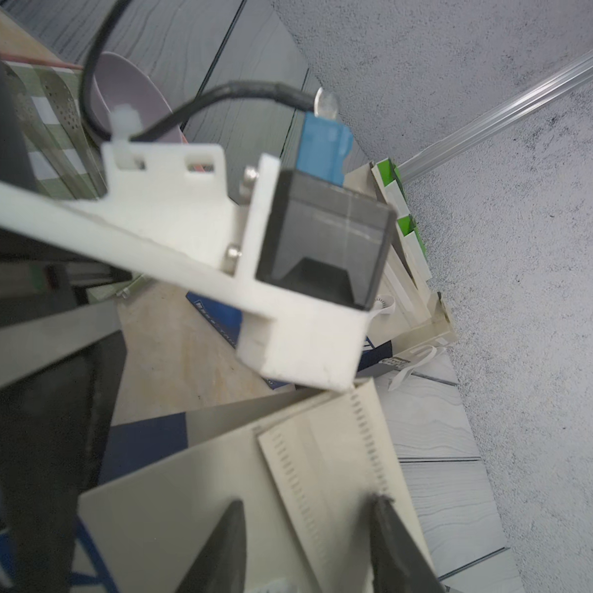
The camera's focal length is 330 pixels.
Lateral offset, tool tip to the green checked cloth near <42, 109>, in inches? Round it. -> left by 10
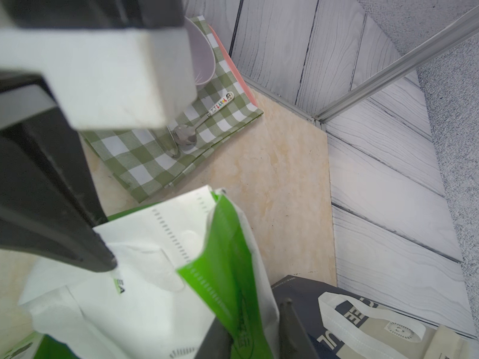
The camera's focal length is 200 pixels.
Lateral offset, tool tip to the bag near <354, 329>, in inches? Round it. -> right by 4
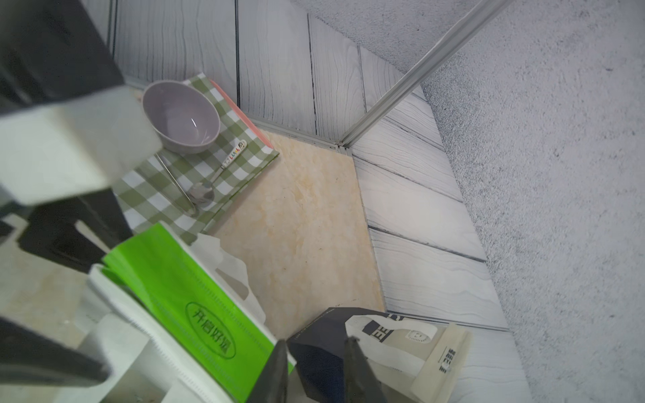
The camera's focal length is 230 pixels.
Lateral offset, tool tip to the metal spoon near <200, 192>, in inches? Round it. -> left by 8
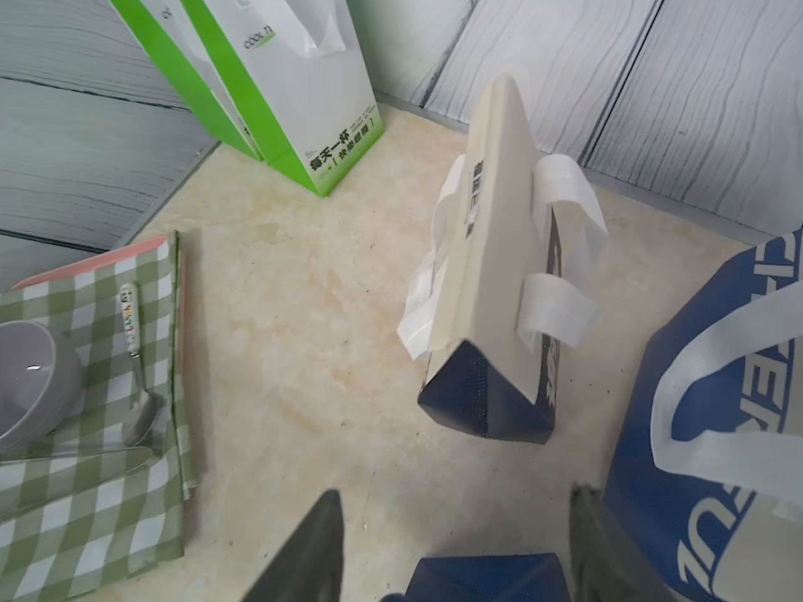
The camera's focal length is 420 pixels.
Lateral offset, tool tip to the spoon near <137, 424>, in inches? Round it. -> left by 12
